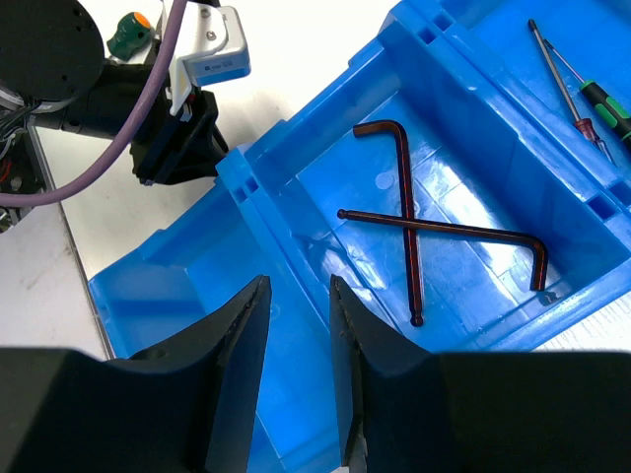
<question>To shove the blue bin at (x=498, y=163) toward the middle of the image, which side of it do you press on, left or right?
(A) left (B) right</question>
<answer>B</answer>
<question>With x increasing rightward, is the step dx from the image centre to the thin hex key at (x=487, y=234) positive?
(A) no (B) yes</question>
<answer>B</answer>
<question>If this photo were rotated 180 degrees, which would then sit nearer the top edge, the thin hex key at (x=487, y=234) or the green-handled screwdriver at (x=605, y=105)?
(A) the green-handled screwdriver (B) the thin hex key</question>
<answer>B</answer>
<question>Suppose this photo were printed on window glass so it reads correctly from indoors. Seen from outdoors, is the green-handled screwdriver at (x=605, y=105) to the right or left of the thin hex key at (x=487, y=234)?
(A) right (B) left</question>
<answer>B</answer>
